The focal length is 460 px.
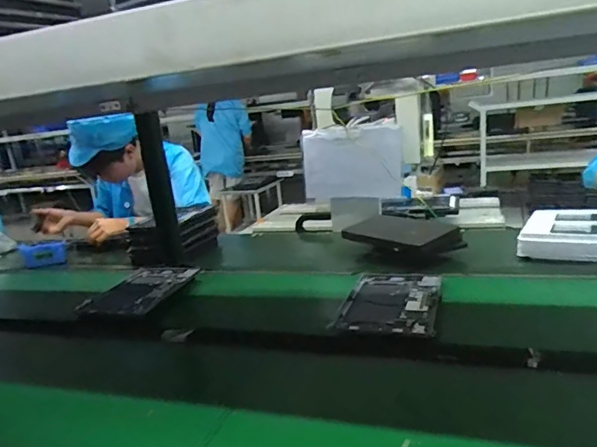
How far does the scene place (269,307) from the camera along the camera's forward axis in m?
0.995

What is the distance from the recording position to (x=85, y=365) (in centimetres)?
93.0

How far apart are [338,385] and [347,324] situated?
106mm

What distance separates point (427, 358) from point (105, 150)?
1.257 metres

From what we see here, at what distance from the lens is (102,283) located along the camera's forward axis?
1186mm

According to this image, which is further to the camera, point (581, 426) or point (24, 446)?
point (581, 426)

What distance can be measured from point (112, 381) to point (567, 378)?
820 millimetres

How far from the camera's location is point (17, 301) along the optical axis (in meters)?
1.112

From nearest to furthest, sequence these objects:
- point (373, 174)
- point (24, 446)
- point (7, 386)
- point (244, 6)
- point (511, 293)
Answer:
point (244, 6)
point (24, 446)
point (7, 386)
point (511, 293)
point (373, 174)

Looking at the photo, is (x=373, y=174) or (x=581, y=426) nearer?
(x=581, y=426)

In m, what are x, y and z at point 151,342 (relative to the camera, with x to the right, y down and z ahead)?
(-0.302, 0.245, 0.937)

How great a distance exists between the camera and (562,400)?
62.7 cm

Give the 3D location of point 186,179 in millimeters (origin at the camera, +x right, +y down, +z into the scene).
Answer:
(-390, -151, 1605)

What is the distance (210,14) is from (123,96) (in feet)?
2.790

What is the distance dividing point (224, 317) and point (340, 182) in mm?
568

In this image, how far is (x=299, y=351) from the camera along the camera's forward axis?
0.759 metres

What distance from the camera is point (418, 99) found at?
1461 mm

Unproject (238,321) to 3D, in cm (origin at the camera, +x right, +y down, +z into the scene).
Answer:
(-12.9, 21.2, 98.6)

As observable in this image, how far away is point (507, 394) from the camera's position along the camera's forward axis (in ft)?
2.108

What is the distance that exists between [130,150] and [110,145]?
64 millimetres

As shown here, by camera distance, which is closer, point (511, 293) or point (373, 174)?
point (511, 293)

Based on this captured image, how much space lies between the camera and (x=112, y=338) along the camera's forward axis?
0.934 metres

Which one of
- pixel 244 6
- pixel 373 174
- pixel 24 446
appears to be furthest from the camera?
pixel 373 174
